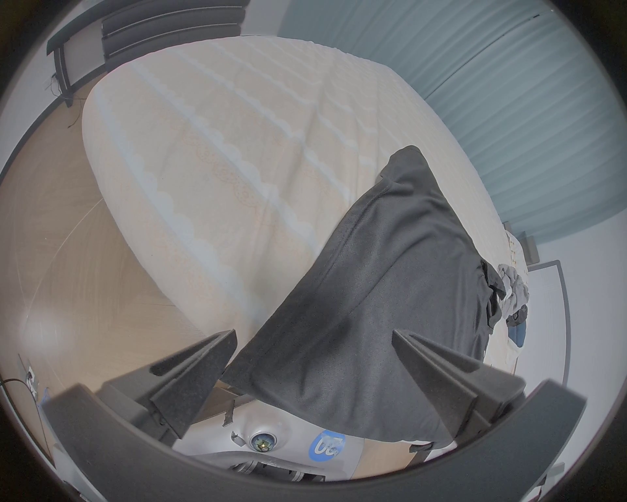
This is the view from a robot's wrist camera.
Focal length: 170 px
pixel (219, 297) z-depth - 0.12 m
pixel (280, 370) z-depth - 0.12 m
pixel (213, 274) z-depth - 0.12 m
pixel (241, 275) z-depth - 0.12 m
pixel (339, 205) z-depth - 0.18 m
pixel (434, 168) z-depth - 0.33 m
